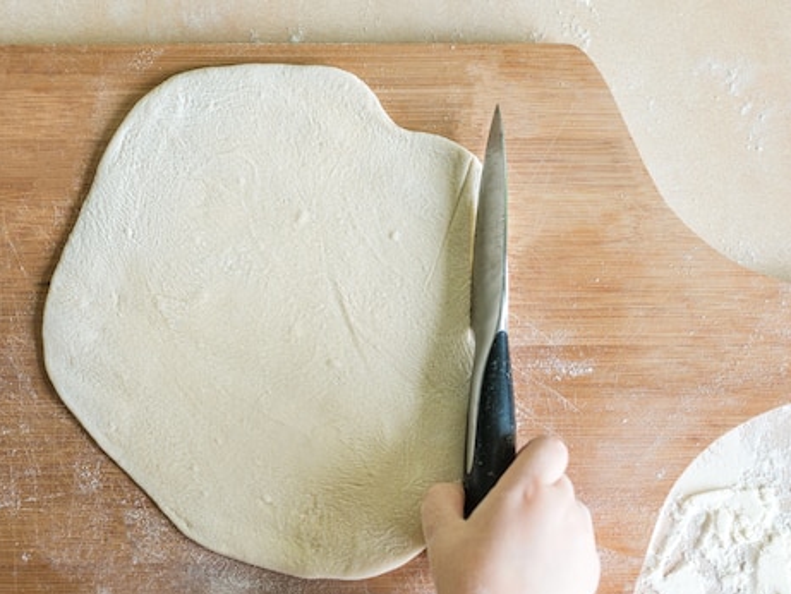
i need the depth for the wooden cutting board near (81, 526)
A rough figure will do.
0.56m.

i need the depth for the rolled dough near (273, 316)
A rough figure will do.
0.56m.

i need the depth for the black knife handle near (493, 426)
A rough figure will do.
0.52m.

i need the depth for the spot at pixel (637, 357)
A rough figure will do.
0.57m.

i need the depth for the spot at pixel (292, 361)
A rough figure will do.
0.56m.

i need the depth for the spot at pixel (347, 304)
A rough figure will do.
0.56m.

